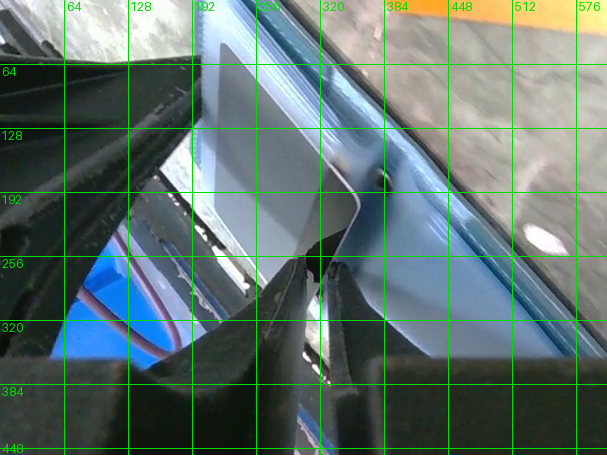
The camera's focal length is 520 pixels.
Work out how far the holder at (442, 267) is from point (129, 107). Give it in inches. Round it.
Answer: 4 in
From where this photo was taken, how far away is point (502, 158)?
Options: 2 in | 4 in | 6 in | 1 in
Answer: 4 in
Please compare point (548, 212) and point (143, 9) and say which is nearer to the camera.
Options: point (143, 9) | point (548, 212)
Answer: point (548, 212)
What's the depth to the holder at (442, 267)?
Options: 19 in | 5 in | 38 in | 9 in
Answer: 5 in
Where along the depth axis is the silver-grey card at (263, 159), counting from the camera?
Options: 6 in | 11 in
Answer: 6 in
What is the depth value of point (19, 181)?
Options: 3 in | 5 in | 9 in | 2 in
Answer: 5 in
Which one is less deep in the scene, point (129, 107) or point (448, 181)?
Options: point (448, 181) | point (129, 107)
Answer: point (448, 181)
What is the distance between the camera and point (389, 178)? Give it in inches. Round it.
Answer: 5 in
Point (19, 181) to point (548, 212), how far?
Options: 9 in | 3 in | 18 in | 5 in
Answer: 5 in
